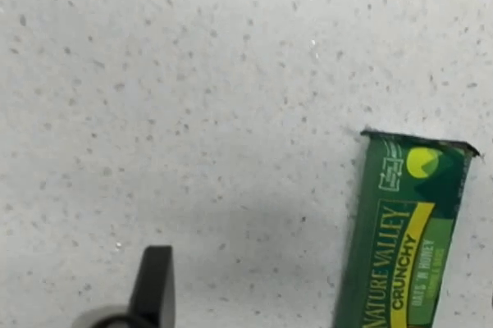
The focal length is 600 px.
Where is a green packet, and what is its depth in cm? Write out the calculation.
Position in the image: (415, 170)
Edges: (349, 254), (443, 271)
Size in the image = sqrt((443 - 349)^2 + (271 - 254)^2) = 96 px
True size: about 4.8 cm
Distance = focal length * true size / size in the image = 600 * 4.8 / 96 = 30.0 cm
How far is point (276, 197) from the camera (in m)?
0.286
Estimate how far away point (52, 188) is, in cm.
26.9
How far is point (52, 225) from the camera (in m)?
0.274
